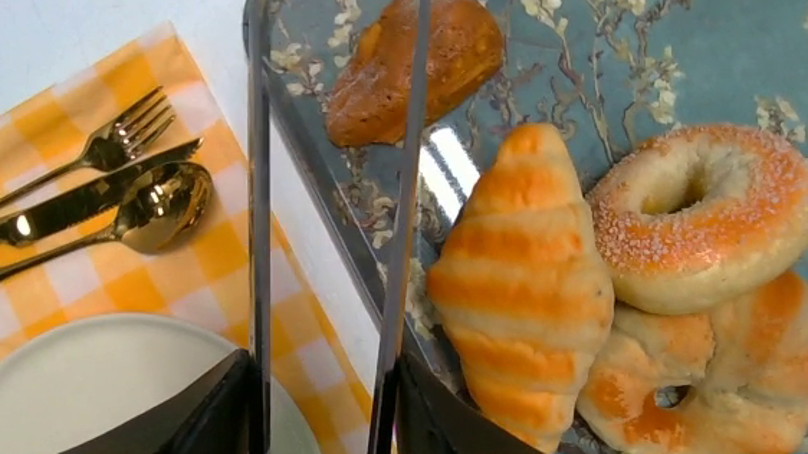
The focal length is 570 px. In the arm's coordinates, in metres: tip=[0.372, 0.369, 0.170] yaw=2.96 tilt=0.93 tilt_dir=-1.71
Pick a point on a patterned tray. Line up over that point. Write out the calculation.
Patterned tray: at (633, 43)
Going straight down, the gripper lands at: (352, 342)
Gap right in the image ≈ 0.143 m
Gap up in the image ≈ 0.153 m
Image right, in the arm's axes = (cos(yaw), sin(yaw)) = (cos(2.96), sin(2.96)) = (-0.984, 0.181)
Image up, in the arm's axes = (-sin(yaw), cos(yaw)) = (-0.181, -0.984)
Move = gap right × image right + gap up × image up = 0.143 × (-0.984, 0.181) + 0.153 × (-0.181, -0.984) = (-0.168, -0.125) m
New position = tip + move = (0.372, 0.369) + (-0.168, -0.125) = (0.204, 0.244) m
Length of the move = √((-0.168)² + (-0.125)²) = 0.209 m
Lined up already (within 0.02 m)? 0.209 ≥ 0.02, so no
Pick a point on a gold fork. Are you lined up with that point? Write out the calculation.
Gold fork: at (120, 141)
Going straight down, the gripper lands at: (352, 342)
Gap right in the image ≈ -0.125 m
Gap up in the image ≈ 0.107 m
Image right, in the arm's axes = (cos(yaw), sin(yaw)) = (cos(2.96), sin(2.96)) = (-0.984, 0.181)
Image up, in the arm's axes = (-sin(yaw), cos(yaw)) = (-0.181, -0.984)
Move = gap right × image right + gap up × image up = -0.125 × (-0.984, 0.181) + 0.107 × (-0.181, -0.984) = (0.104, -0.128) m
New position = tip + move = (0.372, 0.369) + (0.104, -0.128) = (0.476, 0.241) m
Length of the move = √(0.104² + (-0.128)²) = 0.165 m
Lined up (within 0.02 m)? 0.165 ≥ 0.02, so no
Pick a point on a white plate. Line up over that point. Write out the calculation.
White plate: at (99, 369)
Going straight down, the gripper lands at: (352, 342)
Gap right in the image ≈ -0.134 m
Gap up in the image ≈ -0.016 m
Image right, in the arm's axes = (cos(yaw), sin(yaw)) = (cos(2.96), sin(2.96)) = (-0.984, 0.181)
Image up, in the arm's axes = (-sin(yaw), cos(yaw)) = (-0.181, -0.984)
Move = gap right × image right + gap up × image up = -0.134 × (-0.984, 0.181) + (-0.016) × (-0.181, -0.984) = (0.135, -0.009) m
New position = tip + move = (0.372, 0.369) + (0.135, -0.009) = (0.507, 0.360) m
Length of the move = √(0.135² + (-0.009)²) = 0.135 m
Lined up already (within 0.02 m)? 0.135 ≥ 0.02, so no
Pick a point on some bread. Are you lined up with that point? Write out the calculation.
Bread: at (518, 280)
Going straight down, the gripper lands at: (352, 342)
Gap right in the image ≈ 0.068 m
Gap up in the image ≈ 0.027 m
Image right, in the arm's axes = (cos(yaw), sin(yaw)) = (cos(2.96), sin(2.96)) = (-0.984, 0.181)
Image up, in the arm's axes = (-sin(yaw), cos(yaw)) = (-0.181, -0.984)
Move = gap right × image right + gap up × image up = 0.068 × (-0.984, 0.181) + 0.027 × (-0.181, -0.984) = (-0.072, -0.014) m
New position = tip + move = (0.372, 0.369) + (-0.072, -0.014) = (0.300, 0.355) m
Length of the move = √((-0.072)² + (-0.014)²) = 0.073 m
Lined up (within 0.02 m)? 0.073 ≥ 0.02, so no
